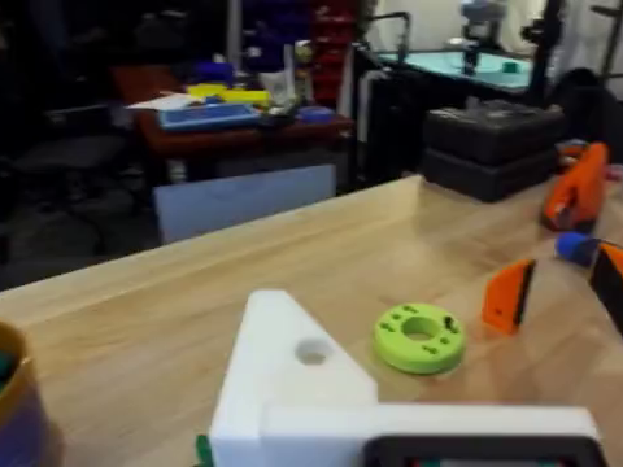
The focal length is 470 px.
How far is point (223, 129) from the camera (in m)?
1.548
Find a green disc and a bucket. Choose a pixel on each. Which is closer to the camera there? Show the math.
Green disc: pixel (419, 332), depth ≈ 49.0 cm
Bucket: pixel (9, 433), depth ≈ 28.3 cm
Depths: 28.3 < 49.0
Closer to the camera: bucket
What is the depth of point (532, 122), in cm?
82.5
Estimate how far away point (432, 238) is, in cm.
68.9
